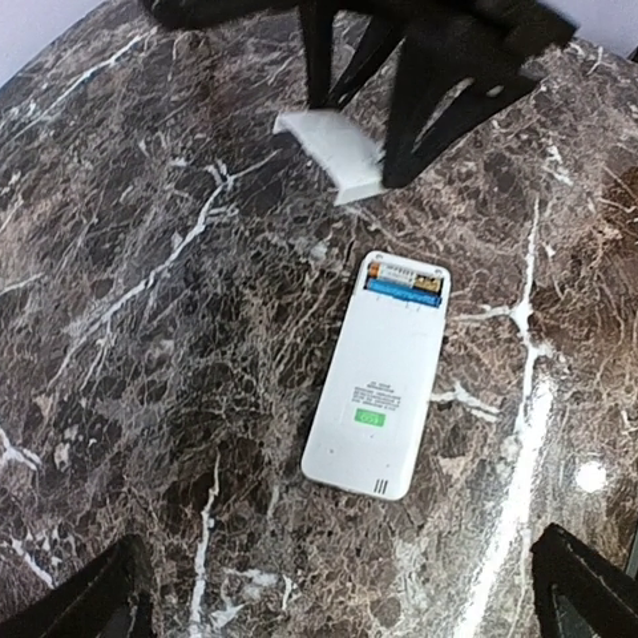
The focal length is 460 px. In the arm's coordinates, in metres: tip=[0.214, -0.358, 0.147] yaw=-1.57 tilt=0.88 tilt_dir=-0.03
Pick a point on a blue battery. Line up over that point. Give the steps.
Blue battery: at (404, 293)
Spot straight below the gripper: (334, 544)
Error right in the picture: about 0.042 m
Error up in the picture: about 0.135 m
Picture right, in the arm's axes = (cos(yaw), sin(yaw)) = (cos(-1.57), sin(-1.57)) = (0.001, -1.000)
Picture up, in the arm's axes = (-sin(yaw), cos(yaw)) = (1.000, 0.001)
Move = error right * picture right + error up * picture up = 0.042 * (0.001, -1.000) + 0.135 * (1.000, 0.001) = (0.135, -0.042) m
New position = tip + move = (0.214, -0.358) + (0.135, -0.042) = (0.349, -0.400) m
Length of the move = sqrt(0.135^2 + (-0.042)^2) = 0.141 m
Lined up already (within 0.02 m)? 0.141 >= 0.02, so no
